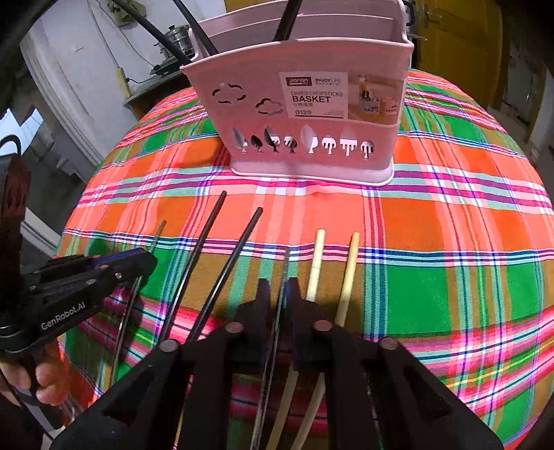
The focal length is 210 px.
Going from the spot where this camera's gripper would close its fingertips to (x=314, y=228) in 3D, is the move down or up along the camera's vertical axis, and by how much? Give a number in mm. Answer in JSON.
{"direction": "up", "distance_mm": 39}

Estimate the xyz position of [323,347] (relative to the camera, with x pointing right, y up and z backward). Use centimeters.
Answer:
(1.8, -4.3, -7.0)

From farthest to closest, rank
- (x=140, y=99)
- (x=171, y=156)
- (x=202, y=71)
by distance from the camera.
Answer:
(x=140, y=99) > (x=171, y=156) > (x=202, y=71)

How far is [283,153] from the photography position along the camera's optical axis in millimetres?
158

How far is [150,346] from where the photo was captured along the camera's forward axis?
0.399 feet

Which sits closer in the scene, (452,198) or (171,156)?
(452,198)

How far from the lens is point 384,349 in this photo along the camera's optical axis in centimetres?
6.0

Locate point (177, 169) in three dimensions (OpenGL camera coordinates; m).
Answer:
(-0.109, 0.069, -0.211)

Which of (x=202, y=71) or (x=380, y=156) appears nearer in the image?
(x=202, y=71)

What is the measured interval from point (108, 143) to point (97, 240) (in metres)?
1.209

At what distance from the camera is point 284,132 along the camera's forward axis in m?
0.139

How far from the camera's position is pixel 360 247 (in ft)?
0.416

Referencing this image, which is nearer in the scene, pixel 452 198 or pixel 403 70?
pixel 403 70

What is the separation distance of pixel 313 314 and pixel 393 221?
0.088m

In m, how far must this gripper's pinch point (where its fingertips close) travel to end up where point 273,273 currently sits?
0.012

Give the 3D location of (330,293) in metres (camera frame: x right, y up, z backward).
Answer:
(0.032, -0.035, -0.117)

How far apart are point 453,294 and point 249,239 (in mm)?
145

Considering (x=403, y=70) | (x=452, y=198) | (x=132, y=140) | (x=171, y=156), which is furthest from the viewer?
(x=132, y=140)

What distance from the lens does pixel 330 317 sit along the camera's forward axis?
11.0 centimetres

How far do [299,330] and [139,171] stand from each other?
0.277m

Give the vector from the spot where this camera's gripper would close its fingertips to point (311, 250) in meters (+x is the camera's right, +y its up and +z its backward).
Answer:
(0.022, 0.025, -0.005)

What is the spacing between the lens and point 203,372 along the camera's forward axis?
0.054 metres

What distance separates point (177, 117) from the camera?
29.1 cm

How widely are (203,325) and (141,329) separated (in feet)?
0.202

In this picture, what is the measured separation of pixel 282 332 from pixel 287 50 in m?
0.155

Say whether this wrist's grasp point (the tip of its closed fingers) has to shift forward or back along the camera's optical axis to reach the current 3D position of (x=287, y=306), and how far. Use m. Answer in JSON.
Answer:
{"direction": "back", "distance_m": 0.029}

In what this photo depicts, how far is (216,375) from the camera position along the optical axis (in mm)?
53
